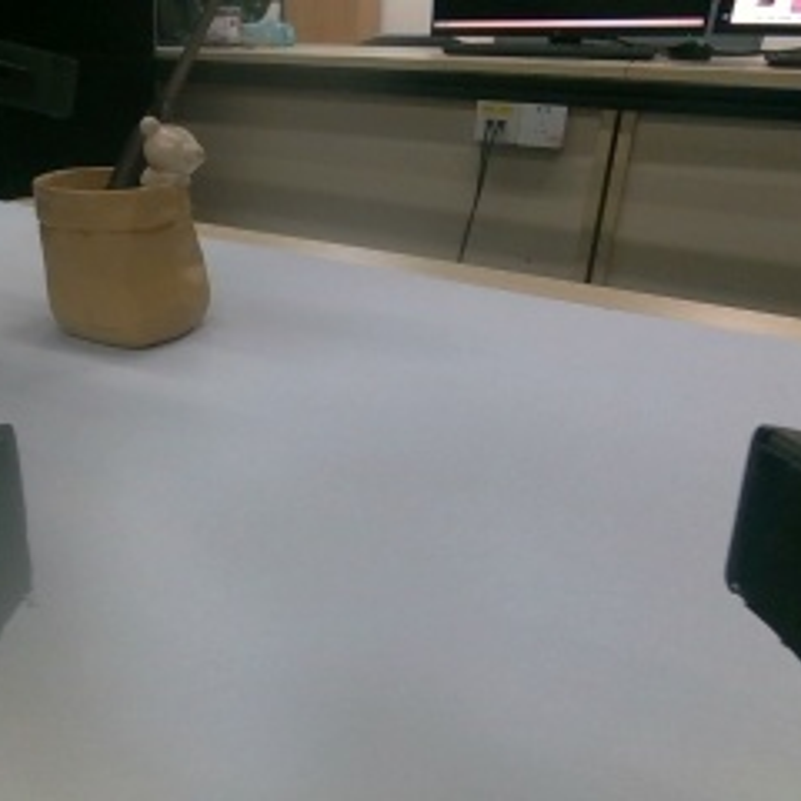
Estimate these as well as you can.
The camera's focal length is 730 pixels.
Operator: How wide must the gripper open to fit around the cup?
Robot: Looks like 7.6 centimeters.
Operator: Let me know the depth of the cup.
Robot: Looks like 34.6 centimeters.
